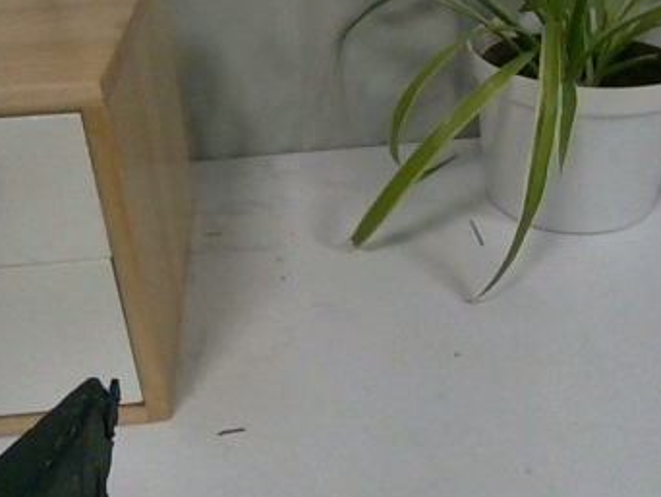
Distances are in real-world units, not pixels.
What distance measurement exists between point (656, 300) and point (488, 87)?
0.626 ft

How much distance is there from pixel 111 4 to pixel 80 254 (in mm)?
161

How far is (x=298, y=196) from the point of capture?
682 millimetres

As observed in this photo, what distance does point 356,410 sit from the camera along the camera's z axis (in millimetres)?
468

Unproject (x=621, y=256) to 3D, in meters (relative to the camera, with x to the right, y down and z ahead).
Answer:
(0.222, 0.006, 0.588)

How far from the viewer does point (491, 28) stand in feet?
1.996

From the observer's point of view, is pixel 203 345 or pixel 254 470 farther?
pixel 203 345

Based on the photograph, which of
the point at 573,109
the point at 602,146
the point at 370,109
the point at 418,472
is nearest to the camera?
the point at 418,472

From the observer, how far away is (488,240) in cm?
61.3

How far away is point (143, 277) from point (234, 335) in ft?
0.433

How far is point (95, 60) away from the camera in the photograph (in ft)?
1.204

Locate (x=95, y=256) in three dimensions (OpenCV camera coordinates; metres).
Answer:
(-0.119, 0.004, 0.391)

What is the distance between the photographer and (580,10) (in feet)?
1.826

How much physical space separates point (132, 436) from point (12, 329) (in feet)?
0.315

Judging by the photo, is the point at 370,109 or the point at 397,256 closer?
the point at 397,256

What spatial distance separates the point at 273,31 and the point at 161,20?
0.476 ft

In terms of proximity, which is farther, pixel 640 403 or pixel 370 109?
pixel 370 109

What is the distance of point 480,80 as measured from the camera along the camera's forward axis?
0.585 meters

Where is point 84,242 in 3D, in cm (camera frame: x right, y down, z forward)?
(-12.3, -0.3, 38.5)

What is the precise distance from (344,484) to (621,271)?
27.8 cm

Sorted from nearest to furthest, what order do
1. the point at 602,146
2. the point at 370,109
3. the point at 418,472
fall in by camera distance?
the point at 418,472
the point at 602,146
the point at 370,109

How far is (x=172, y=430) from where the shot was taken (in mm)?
459

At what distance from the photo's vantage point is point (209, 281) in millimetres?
582
